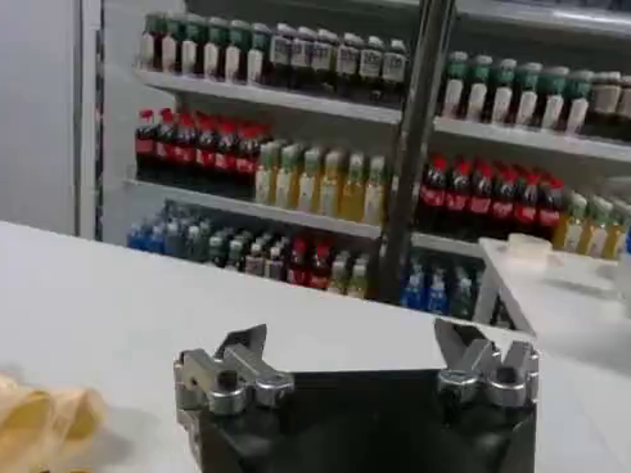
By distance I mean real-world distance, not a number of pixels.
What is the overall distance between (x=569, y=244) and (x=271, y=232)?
1.01m

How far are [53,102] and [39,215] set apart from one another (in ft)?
1.94

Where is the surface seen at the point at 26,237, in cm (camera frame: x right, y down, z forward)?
(-44.3, 0.1, 67.8)

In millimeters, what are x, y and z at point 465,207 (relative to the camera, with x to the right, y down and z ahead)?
(469, -89, 1299)

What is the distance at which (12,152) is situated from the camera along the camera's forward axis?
2.26 m

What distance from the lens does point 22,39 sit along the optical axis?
211.1 cm

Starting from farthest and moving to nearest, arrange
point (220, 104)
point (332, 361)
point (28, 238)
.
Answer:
point (220, 104), point (28, 238), point (332, 361)

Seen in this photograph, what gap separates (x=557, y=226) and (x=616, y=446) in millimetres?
1022

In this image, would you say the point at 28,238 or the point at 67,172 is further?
the point at 67,172

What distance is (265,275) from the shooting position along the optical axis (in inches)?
57.03

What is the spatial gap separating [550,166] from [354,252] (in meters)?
0.77

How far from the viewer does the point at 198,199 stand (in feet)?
4.63

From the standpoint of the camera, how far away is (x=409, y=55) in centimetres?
124.1

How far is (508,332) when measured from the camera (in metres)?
0.57

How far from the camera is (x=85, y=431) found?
1.008ft

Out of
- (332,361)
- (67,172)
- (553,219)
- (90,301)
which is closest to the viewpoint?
(332,361)

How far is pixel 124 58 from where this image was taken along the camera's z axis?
190.4 centimetres

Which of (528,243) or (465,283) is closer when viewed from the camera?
(528,243)

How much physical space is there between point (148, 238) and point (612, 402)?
142.0 centimetres

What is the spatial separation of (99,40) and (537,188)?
138.4 centimetres

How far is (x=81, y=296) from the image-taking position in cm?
51.8

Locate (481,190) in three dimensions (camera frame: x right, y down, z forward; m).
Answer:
(0.510, -0.140, 1.279)

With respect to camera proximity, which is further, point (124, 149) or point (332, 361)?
point (124, 149)
